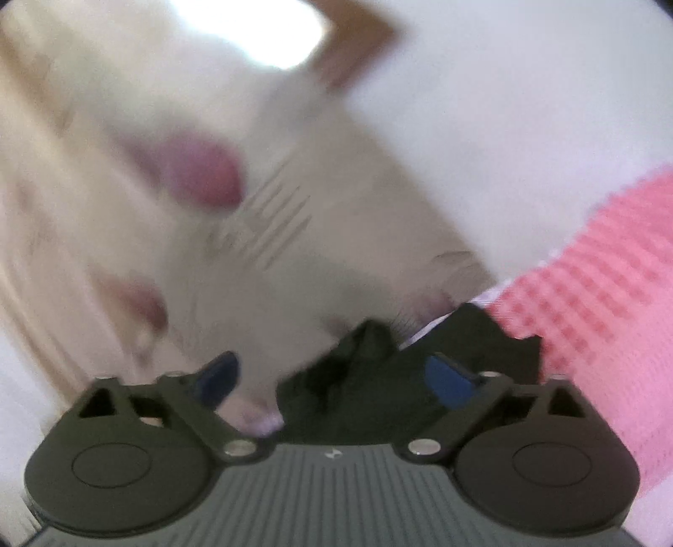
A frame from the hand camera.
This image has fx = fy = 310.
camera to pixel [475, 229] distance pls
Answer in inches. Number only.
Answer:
14.2
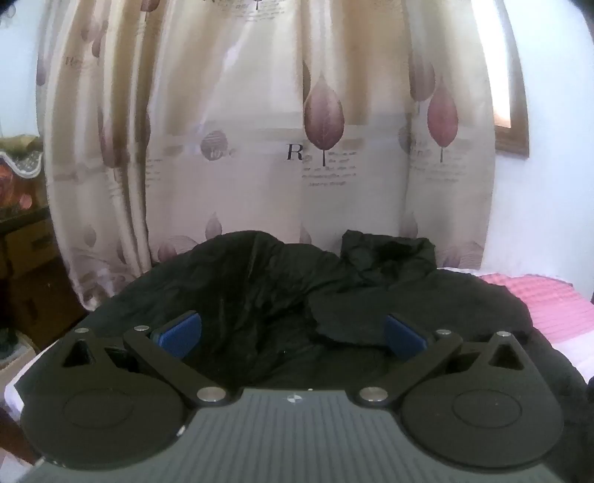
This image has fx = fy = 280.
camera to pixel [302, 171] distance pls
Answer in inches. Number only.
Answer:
23.7
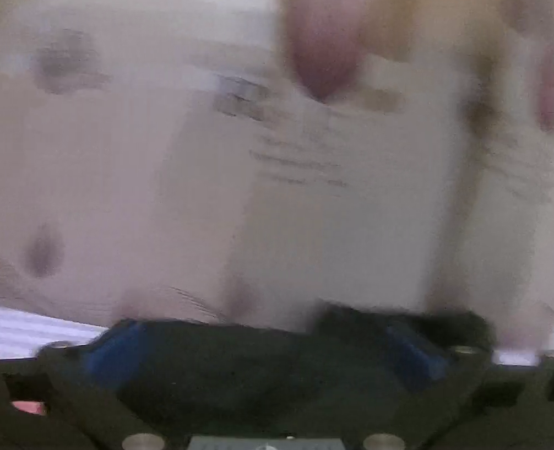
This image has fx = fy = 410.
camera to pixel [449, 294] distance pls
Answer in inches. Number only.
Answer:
18.7
